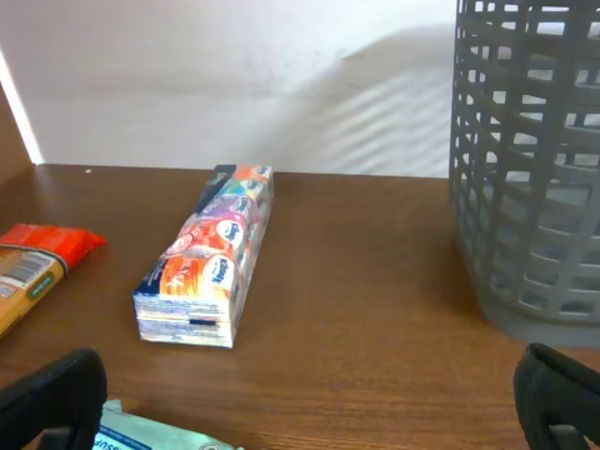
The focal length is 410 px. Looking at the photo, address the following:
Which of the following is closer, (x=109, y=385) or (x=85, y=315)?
(x=109, y=385)

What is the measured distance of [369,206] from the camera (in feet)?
1.757

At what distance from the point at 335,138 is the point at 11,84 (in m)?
0.510

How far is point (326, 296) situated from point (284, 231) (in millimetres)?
129

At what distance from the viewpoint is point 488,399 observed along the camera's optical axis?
0.916 feet

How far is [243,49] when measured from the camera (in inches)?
22.21

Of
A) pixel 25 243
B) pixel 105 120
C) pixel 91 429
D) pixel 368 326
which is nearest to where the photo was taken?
pixel 91 429

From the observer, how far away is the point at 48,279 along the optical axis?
15.36 inches

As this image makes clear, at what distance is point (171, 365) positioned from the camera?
32.0 centimetres

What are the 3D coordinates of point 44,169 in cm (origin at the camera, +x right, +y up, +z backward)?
(-42.0, 9.2, -68.6)

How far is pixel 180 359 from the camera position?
32.4cm

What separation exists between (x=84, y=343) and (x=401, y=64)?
48.4 centimetres

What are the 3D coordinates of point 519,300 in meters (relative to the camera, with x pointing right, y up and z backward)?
(0.170, -0.059, -0.304)

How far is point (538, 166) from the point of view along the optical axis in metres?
0.245

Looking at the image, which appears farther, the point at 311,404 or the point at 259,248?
the point at 259,248

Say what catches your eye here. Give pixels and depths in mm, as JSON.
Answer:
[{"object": "colourful box", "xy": [209, 271], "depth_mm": 322}]

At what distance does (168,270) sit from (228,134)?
0.351 m

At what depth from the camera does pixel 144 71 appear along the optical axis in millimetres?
604
